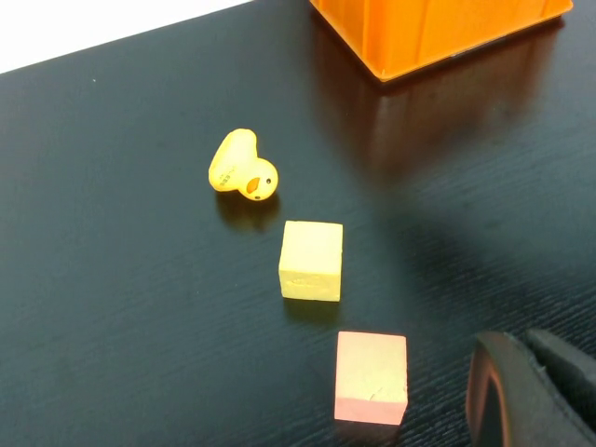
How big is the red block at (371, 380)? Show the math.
Actual span ≈ 4.9 cm
Opposite edges: (369, 422), (374, 333)
Apparent span = √((374 − 369)² + (422 − 333)²) = 89 px
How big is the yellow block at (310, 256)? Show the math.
Actual span ≈ 5.2 cm
Opposite edges: (308, 300), (312, 221)
Apparent span = √((312 − 308)² + (300 − 221)²) = 79 px
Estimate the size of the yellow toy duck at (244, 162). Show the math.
Actual span ≈ 4.7 cm
Opposite edges: (214, 155), (277, 171)
Apparent span = √((277 − 214)² + (171 − 155)²) = 65 px
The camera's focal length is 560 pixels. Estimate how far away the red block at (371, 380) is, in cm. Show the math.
Distance from the camera = focal length × actual span ÷ apparent span = 560 × 4.9 ÷ 89 = 30.8 cm
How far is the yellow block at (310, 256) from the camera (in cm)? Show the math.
Distance from the camera = focal length × actual span ÷ apparent span = 560 × 5.2 ÷ 79 = 36.9 cm
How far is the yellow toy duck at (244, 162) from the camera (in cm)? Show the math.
Distance from the camera = focal length × actual span ÷ apparent span = 560 × 4.7 ÷ 65 = 40.5 cm
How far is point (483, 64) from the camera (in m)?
0.505
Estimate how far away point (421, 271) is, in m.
0.380
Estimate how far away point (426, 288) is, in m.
0.372
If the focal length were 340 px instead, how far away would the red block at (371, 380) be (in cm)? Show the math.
Distance from the camera = focal length × actual span ÷ apparent span = 340 × 4.9 ÷ 89 = 18.7 cm
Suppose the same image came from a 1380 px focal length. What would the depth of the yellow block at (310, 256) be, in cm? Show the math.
Distance from the camera = focal length × actual span ÷ apparent span = 1380 × 5.2 ÷ 79 = 90.8 cm
